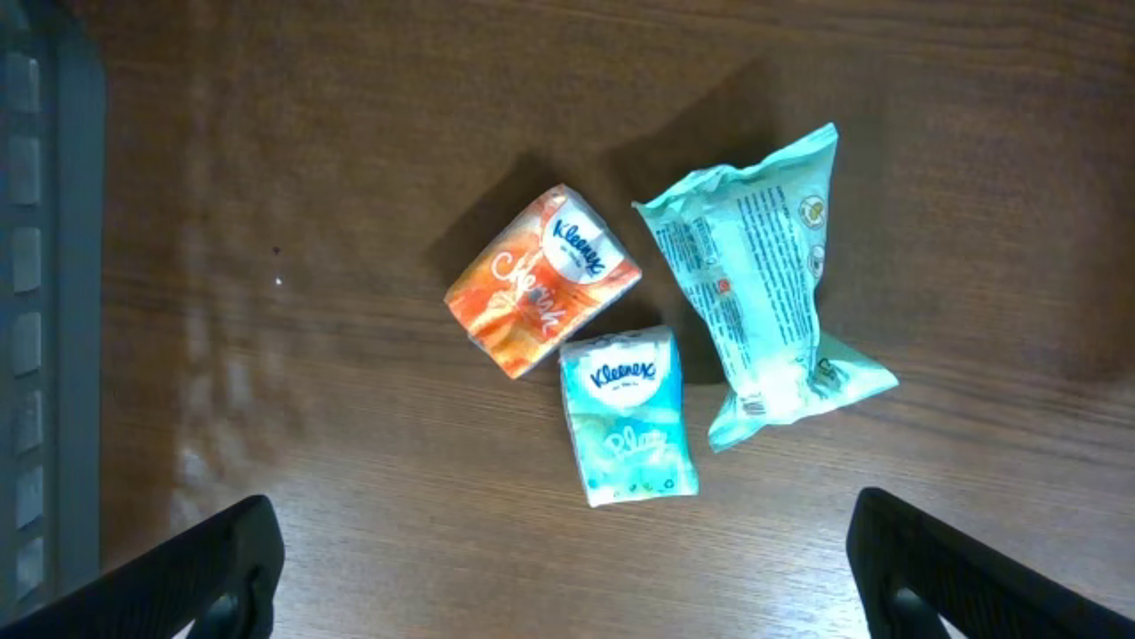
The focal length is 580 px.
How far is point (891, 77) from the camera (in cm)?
24.8
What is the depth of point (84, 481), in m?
0.305
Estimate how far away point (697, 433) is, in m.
0.285
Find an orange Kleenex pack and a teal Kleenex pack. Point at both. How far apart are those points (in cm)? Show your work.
Orange Kleenex pack: pixel (554, 268), depth ~ 25.1 cm
Teal Kleenex pack: pixel (621, 370), depth ~ 25.1 cm
Difference across the image ~ 5.3 cm
Depth difference = 25.1 - 25.1 = 0.0 cm
Total distance = sqrt(difference across the image**2 + depth difference**2) = sqrt(5.3**2 + 0.0**2) = 5.3 cm
